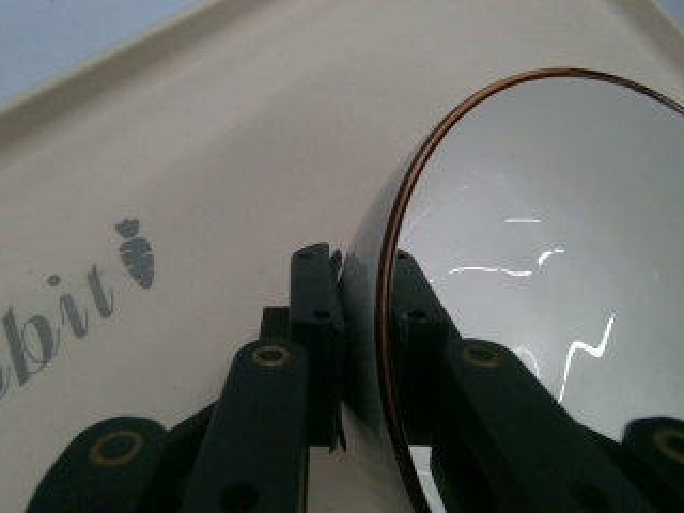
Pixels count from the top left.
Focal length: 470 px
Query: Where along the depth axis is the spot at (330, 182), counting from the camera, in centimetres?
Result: ~15.1cm
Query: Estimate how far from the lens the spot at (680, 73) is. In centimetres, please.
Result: ~23.2cm
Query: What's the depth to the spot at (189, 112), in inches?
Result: ~5.5in
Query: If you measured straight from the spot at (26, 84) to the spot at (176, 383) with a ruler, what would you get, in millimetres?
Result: ~96mm
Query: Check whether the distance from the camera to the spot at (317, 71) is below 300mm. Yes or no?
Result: yes
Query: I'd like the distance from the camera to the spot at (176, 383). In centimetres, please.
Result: ~11.7cm
